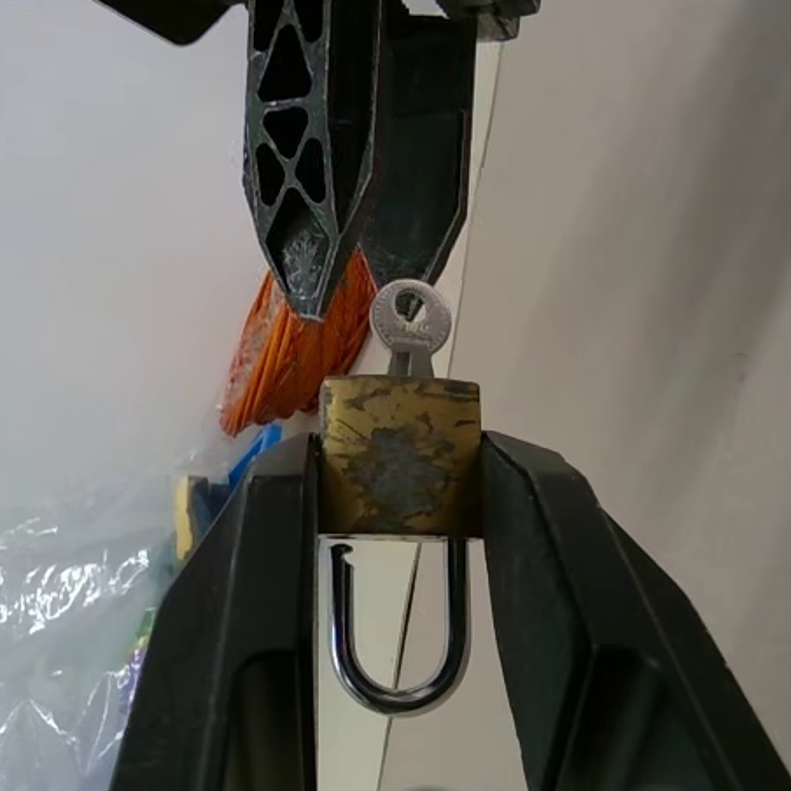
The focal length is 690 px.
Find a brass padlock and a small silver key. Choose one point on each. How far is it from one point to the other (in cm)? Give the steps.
Brass padlock: at (398, 459), depth: about 9.5 cm
Small silver key: at (412, 329), depth: about 10.8 cm
Difference in the image plane: about 2.0 cm
Depth difference = 10.8 - 9.5 = 1.3 cm
Straight-line distance = sqrt(difference in the image plane^2 + depth difference^2) = sqrt(2.0^2 + 1.3^2) = 2.4 cm
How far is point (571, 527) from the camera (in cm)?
7.1
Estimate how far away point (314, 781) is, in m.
0.07
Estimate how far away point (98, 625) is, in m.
0.49
